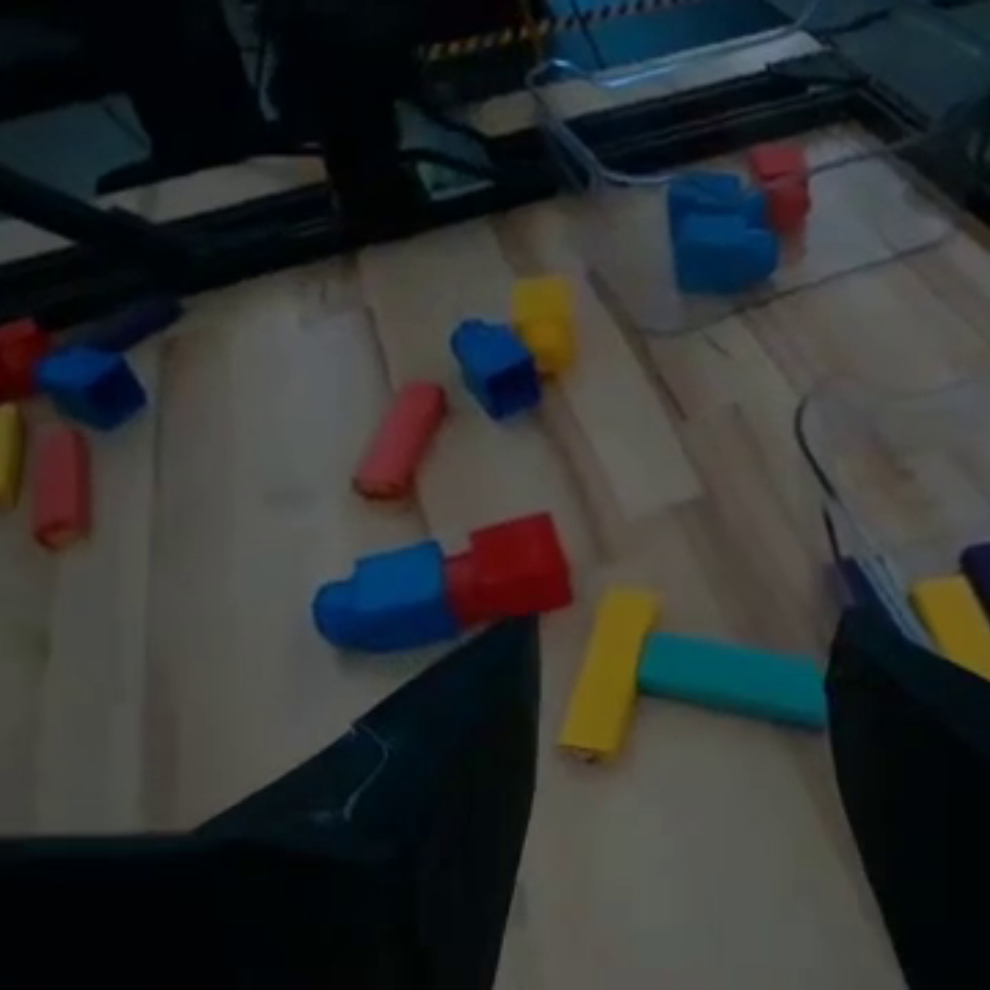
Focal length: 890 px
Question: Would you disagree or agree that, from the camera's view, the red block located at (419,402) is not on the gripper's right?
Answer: agree

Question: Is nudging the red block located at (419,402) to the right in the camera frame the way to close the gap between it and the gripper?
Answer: yes

